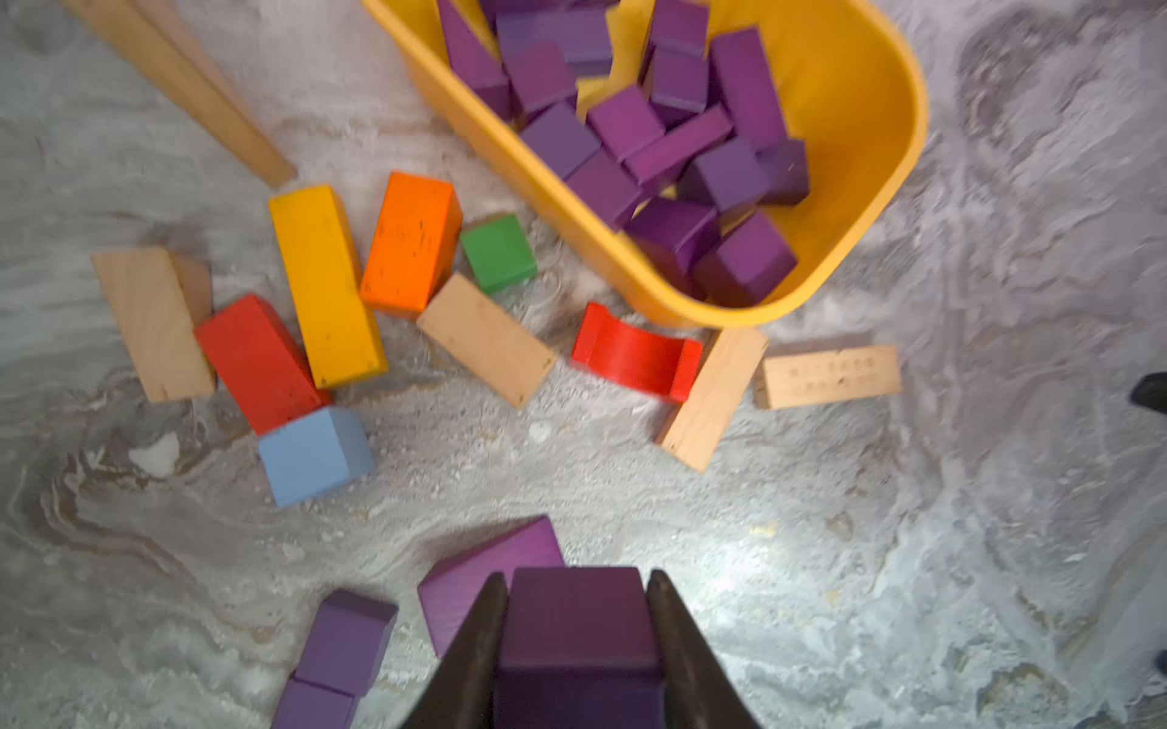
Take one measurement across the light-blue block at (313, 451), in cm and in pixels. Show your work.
True size: about 3.0 cm
Edges: (299, 418), (329, 489)
Size in pixels = sqrt((329 - 299)^2 + (489 - 418)^2) = 77 px
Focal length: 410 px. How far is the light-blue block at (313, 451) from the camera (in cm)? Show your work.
Distance = focal length * true size / size in pixels = 410 * 3.0 / 77 = 16.0 cm
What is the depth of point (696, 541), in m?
0.209
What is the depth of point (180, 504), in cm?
18.9
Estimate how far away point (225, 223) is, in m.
0.208
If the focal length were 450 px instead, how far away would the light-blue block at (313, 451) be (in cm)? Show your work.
Distance = focal length * true size / size in pixels = 450 * 3.0 / 77 = 17.5 cm
